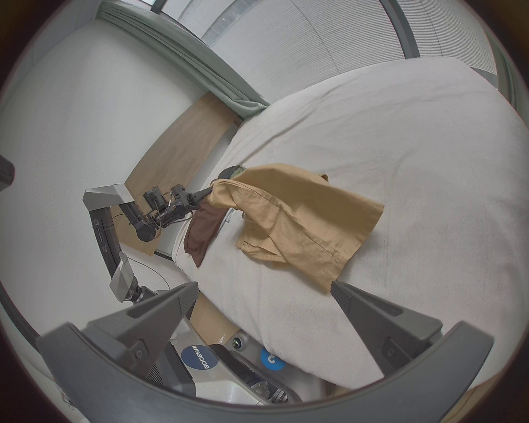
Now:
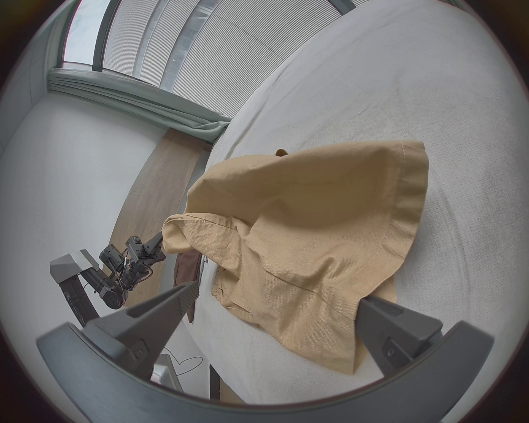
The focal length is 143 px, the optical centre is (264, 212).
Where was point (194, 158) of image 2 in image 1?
[223, 127]
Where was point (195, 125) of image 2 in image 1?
[235, 98]
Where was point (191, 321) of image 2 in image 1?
[198, 266]
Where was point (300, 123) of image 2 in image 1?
[334, 153]
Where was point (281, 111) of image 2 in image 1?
[323, 132]
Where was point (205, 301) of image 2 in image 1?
[223, 250]
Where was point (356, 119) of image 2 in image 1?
[367, 171]
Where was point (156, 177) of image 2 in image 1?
[185, 134]
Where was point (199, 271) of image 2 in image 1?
[219, 227]
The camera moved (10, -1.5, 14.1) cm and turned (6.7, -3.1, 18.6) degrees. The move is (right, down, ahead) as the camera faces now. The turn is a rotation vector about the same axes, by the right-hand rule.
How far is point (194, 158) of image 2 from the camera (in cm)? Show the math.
Match in image 1: (223, 127)
Lens distortion: too large to triangulate
Depth by eye: about 114.9 cm
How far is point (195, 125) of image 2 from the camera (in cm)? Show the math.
Match in image 1: (235, 98)
Lens distortion: too large to triangulate
Depth by eye: about 104.0 cm
